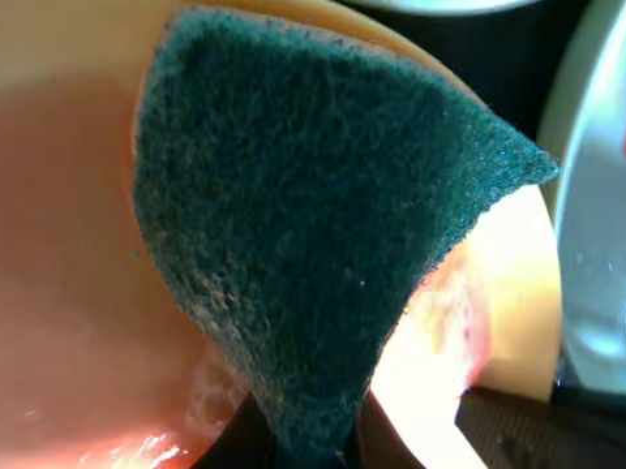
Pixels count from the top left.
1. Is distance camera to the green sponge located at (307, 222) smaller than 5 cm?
no
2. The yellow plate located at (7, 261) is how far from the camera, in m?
It's 0.082 m away.
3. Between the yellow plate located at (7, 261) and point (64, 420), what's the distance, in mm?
That's roughly 39 mm.
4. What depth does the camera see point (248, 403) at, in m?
Point (248, 403) sits about 0.073 m away.
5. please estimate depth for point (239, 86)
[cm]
Around 7.3 cm.
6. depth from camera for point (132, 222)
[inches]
Looks like 3.4 in.
